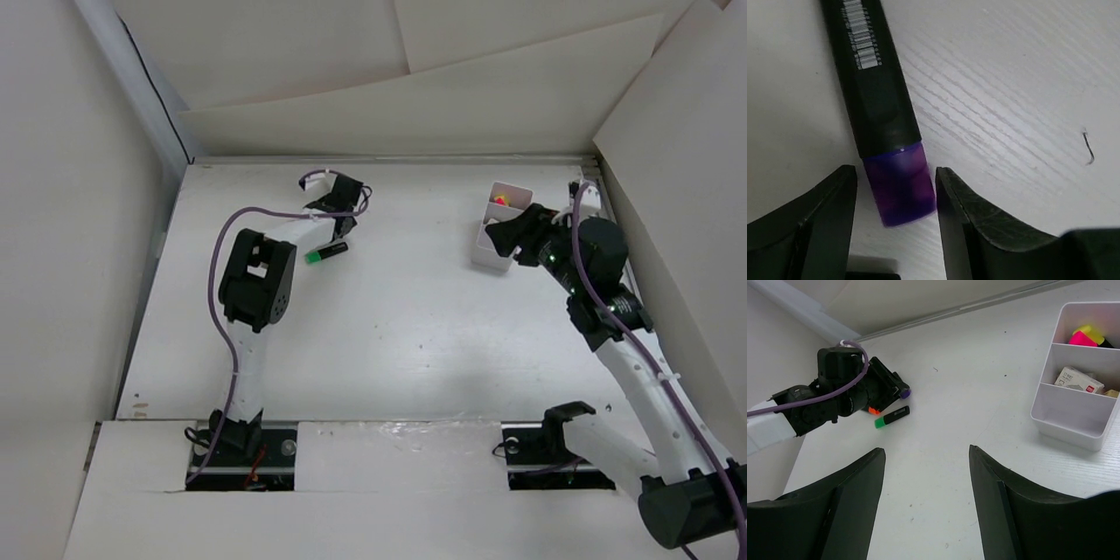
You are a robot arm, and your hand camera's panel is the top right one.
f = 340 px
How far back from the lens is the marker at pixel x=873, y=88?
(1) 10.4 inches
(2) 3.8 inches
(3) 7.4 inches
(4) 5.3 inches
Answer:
4
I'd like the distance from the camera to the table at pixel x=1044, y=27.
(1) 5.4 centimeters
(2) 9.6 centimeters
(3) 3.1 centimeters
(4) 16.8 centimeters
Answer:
4
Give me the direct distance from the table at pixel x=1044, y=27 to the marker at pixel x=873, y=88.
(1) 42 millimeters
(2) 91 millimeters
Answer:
2
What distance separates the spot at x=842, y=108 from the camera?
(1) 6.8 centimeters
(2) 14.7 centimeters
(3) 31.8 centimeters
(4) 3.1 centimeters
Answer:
2
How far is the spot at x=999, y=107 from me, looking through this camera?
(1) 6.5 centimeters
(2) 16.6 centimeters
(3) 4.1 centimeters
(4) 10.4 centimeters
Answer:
2
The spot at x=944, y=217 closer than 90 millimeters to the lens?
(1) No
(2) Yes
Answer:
1
